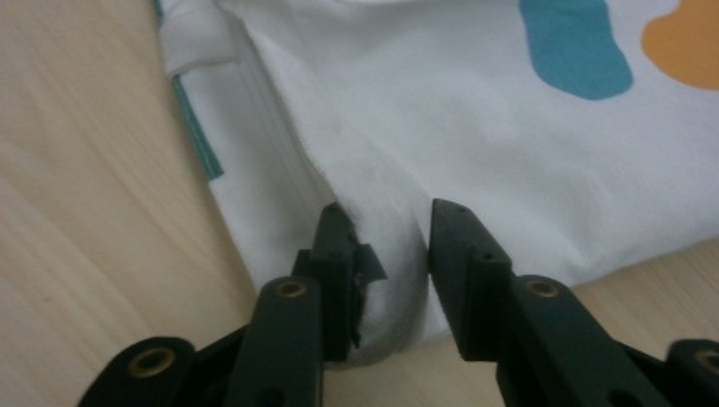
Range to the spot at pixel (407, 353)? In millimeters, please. ~134 millimeters.
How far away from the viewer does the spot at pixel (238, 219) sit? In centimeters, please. ~11.0 centimeters.
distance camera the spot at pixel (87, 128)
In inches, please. ~4.8 inches.
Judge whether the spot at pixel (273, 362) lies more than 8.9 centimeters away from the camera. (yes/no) No.
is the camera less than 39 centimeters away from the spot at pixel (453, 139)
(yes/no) Yes.
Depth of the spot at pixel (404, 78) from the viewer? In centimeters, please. ~16.6 centimeters.
